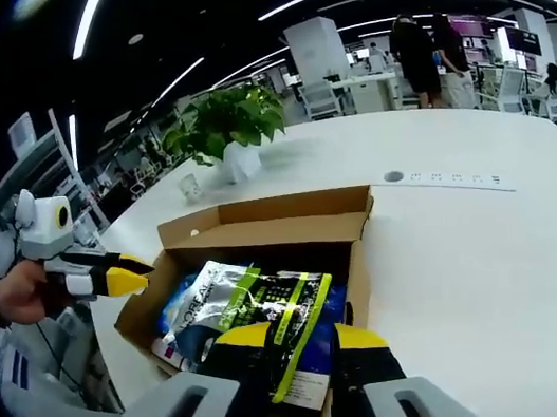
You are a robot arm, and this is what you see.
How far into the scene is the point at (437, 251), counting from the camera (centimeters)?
22.4 centimeters
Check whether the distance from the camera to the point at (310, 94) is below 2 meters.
no
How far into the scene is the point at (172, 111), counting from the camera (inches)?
211.6 inches
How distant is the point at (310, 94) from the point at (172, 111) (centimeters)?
435.8 centimeters
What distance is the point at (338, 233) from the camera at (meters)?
0.212 meters
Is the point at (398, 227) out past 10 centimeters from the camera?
yes
